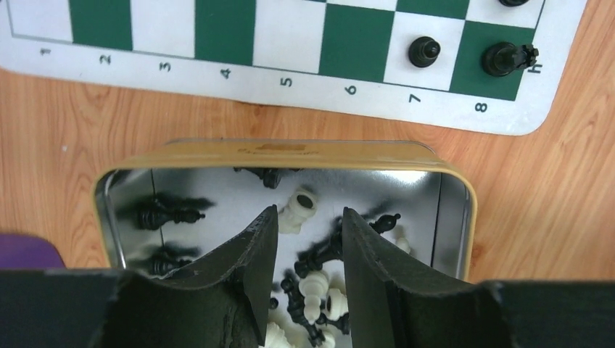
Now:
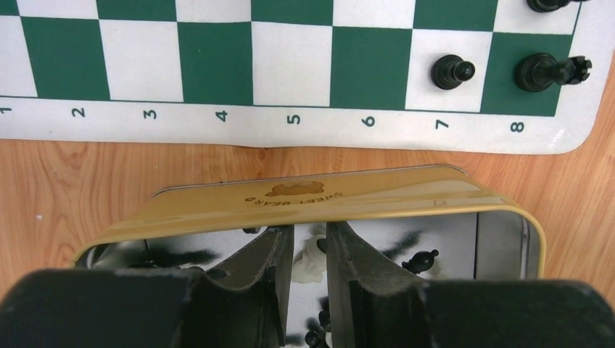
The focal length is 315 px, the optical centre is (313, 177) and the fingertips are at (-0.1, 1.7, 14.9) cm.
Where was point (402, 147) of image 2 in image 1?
[379, 116]
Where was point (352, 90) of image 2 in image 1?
[338, 60]
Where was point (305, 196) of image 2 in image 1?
[288, 151]
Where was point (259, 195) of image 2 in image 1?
[250, 148]
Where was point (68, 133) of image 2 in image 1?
[95, 76]
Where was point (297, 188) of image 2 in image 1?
[283, 146]
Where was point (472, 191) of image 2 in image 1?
[433, 160]
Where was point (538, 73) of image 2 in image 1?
[498, 59]
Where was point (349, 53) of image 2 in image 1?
[339, 28]
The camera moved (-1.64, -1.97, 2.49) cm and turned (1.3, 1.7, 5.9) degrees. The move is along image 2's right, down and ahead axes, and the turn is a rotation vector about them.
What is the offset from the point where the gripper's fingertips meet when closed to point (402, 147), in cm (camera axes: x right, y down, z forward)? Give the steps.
Match in image 1: (379, 116)
Lens distortion: small
Corrected for the turn = (379, 116) rotated by (-1.3, -1.7, -5.9) degrees = (363, 118)
Disparity in x = 363 - 402 = -39 px
Pixels from centre = 363 - 313 = 50 px
Depth = (focal length · move right - pixels from centre · move ahead) / disparity = (315 · (-1.64) - 50 · 2.49) / (-39) = (-516.6 - 124.5) / (-39) = -641.1 / (-39) = 16.4 cm
Right of the camera = (x - centre x) · depth / focal length = (402 - 313) · 16.4 / 315 = 4.6 cm
Down from the camera = (y - centre y) · depth / focal length = (147 - 177) · 16.4 / 315 = -1.6 cm
From the fingertips = (right, down, depth) - fingertips = (4.6, -1.6, 16.4) - (-0.1, 1.7, 14.9) = (4.7, -3.3, 1.5) cm
Between the fingers? no
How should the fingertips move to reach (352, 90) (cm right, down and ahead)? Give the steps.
Match in image 1: (338, 60)
Lens distortion: small
Corrected for the turn = (338, 60) rotated by (-1.3, -1.7, -5.9) degrees = (317, 67)
Disparity in x = 317 - 352 = -35 px
Pixels from centre = 317 - 313 = 4 px
Depth = (focal length · move right - pixels from centre · move ahead) / disparity = (315 · (-1.64) - 4 · 2.49) / (-35) = (-516.6 - 9.96) / (-35) = -526.56 / (-35) = 15.0 cm
Right of the camera = (x - centre x) · depth / focal length = (352 - 313) · 15.0 / 315 = 1.9 cm
Down from the camera = (y - centre y) · depth / focal length = (90 - 177) · 15.0 / 315 = -4.1 cm
From the fingertips = (right, down, depth) - fingertips = (1.9, -4.1, 15.0) - (-0.1, 1.7, 14.9) = (2.0, -5.8, 0.1) cm
Between the fingers? no
